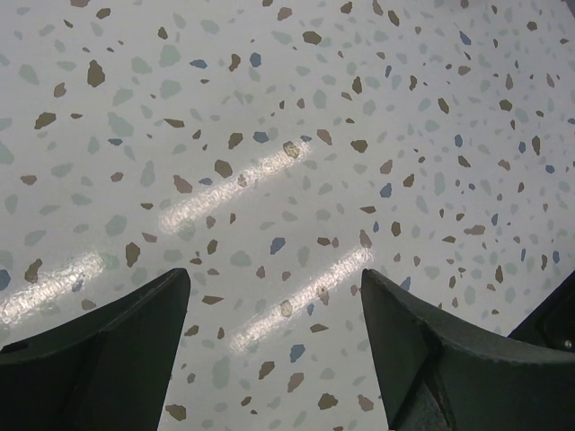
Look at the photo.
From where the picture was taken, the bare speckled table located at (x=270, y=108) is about 35.2 cm away.
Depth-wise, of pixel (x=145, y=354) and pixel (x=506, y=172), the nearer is pixel (x=145, y=354).
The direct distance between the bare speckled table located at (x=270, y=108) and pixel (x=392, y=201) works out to 16.2 cm.
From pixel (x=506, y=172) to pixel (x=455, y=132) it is 8.7 cm.
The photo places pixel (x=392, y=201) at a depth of 38.0 cm.
